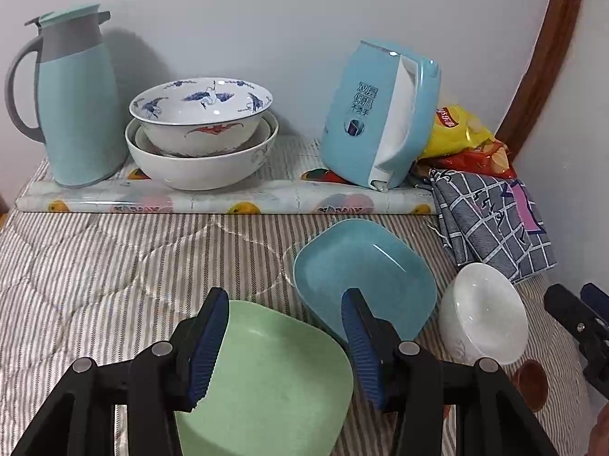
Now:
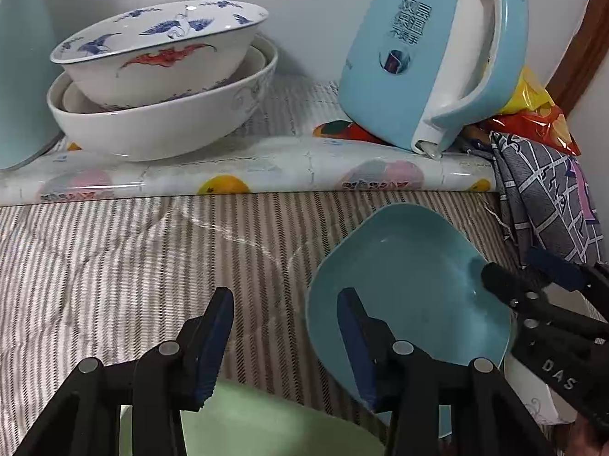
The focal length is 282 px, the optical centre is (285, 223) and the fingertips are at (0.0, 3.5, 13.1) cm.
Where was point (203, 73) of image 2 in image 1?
[234, 138]
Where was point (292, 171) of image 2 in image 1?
[286, 201]
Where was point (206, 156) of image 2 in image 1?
[232, 190]
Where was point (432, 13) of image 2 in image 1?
[378, 93]
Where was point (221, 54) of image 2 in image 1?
[245, 127]
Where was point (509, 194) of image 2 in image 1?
[443, 213]
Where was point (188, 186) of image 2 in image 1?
[222, 208]
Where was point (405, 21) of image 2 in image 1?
[360, 99]
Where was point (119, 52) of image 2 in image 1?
[190, 123]
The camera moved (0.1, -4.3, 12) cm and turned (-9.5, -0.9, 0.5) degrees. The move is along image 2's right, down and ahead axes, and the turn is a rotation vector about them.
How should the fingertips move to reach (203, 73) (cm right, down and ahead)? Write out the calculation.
Same point in image 1: (234, 138)
Lens distortion: too large to triangulate
Depth by eye ≈ 15.4 cm
Right of the camera ≈ -5.1 cm
Down from the camera ≈ -9.5 cm
Offset = (right, down, depth) - fingertips = (-5.1, -9.5, 15.4) - (0.0, 3.5, 13.1) = (-5.1, -13.0, 2.3) cm
Is that point where the fingertips would close? no
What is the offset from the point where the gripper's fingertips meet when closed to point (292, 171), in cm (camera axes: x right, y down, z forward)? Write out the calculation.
Same point in image 1: (286, 201)
Lens distortion: small
With the camera's turn undone = (286, 201) rotated by (9.5, 0.9, -0.5) degrees = (290, 153)
Shift in y = 153 - 171 = -18 px
Pixels from centre = 153 - 223 = -70 px
Depth = (focal length · move down - pixels from centre · move ahead) / shift = (282 · (-4.3) - (-70) · 12) / (-18) = (-1212.6 - (-840)) / (-18) = -372.6 / (-18) = 20.7 cm
Right of the camera = (x - centre x) · depth / focal length = (292 - 285) · 20.7 / 282 = 0.5 cm
Down from the camera = (y - centre y) · depth / focal length = (171 - 223) · 20.7 / 282 = -3.8 cm
Offset = (right, down, depth) - fingertips = (0.5, -3.8, 20.7) - (0.0, 3.5, 13.1) = (0.5, -7.3, 7.6) cm
Is that point where the fingertips would close? no
